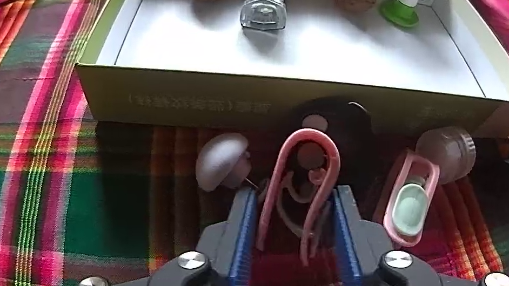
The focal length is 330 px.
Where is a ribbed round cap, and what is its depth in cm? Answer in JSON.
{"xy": [447, 152], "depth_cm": 13.9}
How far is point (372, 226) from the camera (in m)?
0.094
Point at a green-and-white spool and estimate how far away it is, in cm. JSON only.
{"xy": [407, 1], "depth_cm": 22.6}
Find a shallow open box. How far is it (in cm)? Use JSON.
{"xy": [293, 99], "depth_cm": 13.5}
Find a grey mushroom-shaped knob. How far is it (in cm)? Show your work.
Pixel: (221, 161)
Edges: (195, 164), (250, 160)
Span in the image = sqrt((250 - 195)^2 + (164 - 160)^2) = 55 px
True span ≈ 2.2 cm
Depth = focal length * true span / span in the image = 330 * 2.2 / 55 = 13.2 cm
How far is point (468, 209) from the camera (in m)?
0.149
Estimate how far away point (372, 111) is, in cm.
14.6
